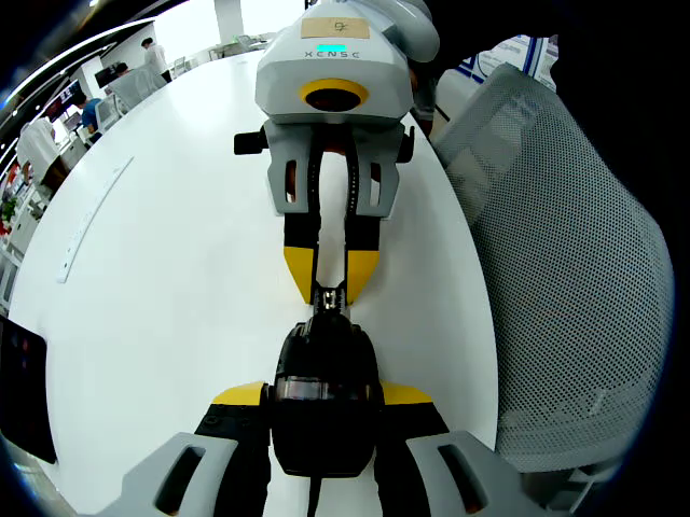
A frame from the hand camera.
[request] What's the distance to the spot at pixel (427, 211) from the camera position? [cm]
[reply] Roughly 22.1 centimeters.
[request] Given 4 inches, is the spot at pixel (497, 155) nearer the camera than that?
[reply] No.
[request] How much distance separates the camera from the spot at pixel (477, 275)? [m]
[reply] Roughly 0.188 meters.
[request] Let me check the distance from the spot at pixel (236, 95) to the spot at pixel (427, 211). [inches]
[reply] Roughly 22.4 inches.
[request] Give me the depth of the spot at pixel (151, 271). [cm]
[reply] Roughly 19.6 centimeters.
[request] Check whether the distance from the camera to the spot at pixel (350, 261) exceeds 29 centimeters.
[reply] No.
